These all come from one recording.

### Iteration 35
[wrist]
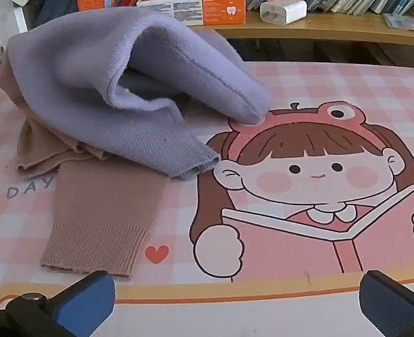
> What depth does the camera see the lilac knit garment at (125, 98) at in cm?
Approx. 28.2 centimeters.

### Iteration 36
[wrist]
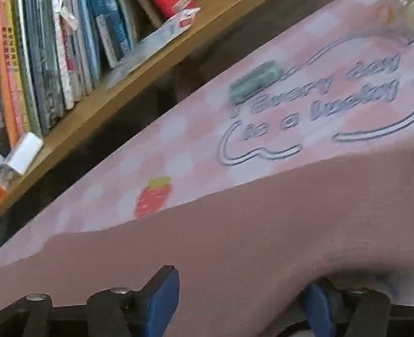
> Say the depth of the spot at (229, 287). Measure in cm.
Approx. 18.0 centimeters.
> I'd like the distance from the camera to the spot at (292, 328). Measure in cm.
Approx. 15.1 centimeters.
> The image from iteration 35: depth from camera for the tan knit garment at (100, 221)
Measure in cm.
Approx. 27.6 centimeters.
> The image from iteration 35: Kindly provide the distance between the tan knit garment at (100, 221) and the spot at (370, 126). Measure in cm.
Approx. 26.7 centimeters.
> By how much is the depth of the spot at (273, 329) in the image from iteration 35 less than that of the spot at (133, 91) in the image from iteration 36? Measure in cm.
17.6 centimeters.
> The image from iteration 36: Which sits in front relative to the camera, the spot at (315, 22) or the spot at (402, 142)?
The spot at (402, 142).
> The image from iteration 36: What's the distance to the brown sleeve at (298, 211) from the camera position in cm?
Approx. 18.0 centimeters.
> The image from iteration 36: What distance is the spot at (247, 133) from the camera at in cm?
Approx. 26.4 centimeters.
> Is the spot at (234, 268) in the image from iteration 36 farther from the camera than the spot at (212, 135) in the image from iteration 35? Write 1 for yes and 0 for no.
0
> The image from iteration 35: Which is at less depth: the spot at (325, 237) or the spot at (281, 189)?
The spot at (325, 237).
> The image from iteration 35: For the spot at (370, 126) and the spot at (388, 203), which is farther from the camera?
The spot at (370, 126).
